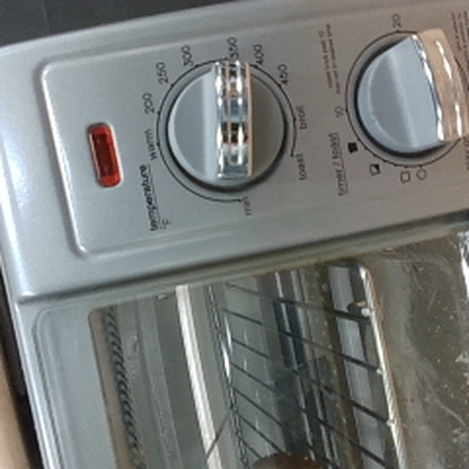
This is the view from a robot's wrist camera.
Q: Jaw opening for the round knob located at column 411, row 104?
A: approximately 30 millimetres
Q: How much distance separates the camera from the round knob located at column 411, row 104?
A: approximately 185 millimetres
